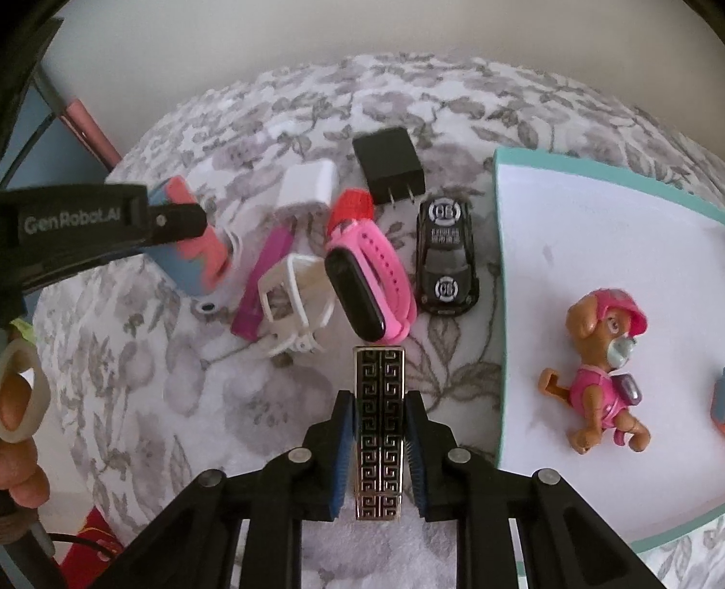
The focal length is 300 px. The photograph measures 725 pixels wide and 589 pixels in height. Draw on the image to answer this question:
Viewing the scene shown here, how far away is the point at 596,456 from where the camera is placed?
96 millimetres

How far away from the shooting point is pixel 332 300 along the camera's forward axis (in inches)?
5.34

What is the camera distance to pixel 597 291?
0.11 metres

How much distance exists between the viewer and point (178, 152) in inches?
14.21

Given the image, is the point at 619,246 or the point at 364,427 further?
the point at 619,246

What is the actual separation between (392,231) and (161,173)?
15.21 inches

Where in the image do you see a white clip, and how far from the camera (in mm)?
(293, 300), 127 mm

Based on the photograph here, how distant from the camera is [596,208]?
0.15 meters

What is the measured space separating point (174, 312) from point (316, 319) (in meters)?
0.15

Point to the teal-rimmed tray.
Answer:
[508, 279]

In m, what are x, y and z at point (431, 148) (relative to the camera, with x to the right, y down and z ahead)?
(0.053, -0.118, 0.213)

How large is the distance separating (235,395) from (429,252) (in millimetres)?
137

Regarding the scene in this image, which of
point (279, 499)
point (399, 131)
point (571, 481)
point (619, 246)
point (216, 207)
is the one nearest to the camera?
point (279, 499)

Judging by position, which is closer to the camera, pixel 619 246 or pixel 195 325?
pixel 619 246

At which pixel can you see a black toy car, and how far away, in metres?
[446, 257], 0.143 metres

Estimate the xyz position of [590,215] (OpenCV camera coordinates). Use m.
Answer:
(0.153, -0.059, 0.154)

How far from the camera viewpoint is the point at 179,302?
0.674 feet

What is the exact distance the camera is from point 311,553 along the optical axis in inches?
4.28

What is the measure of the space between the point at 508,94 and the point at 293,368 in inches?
13.10

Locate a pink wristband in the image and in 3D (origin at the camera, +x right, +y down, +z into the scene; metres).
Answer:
(370, 281), at (0.003, -0.006, 0.125)

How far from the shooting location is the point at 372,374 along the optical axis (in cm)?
11.1

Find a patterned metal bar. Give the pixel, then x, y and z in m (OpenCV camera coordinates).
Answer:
(378, 430), at (0.006, 0.054, 0.109)
